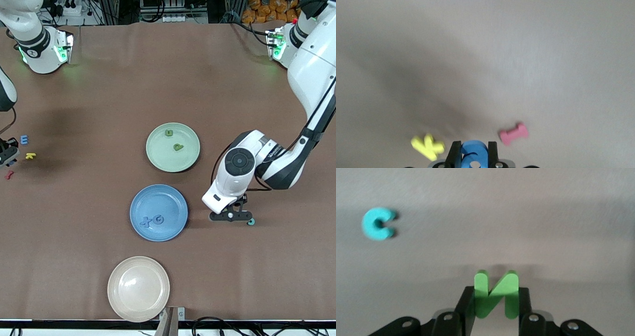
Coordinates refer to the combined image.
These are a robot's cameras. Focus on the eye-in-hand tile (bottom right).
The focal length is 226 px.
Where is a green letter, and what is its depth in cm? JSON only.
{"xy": [494, 293], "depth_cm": 15.0}
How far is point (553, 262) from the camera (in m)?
0.179
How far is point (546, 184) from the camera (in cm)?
17.6
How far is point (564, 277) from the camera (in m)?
0.180
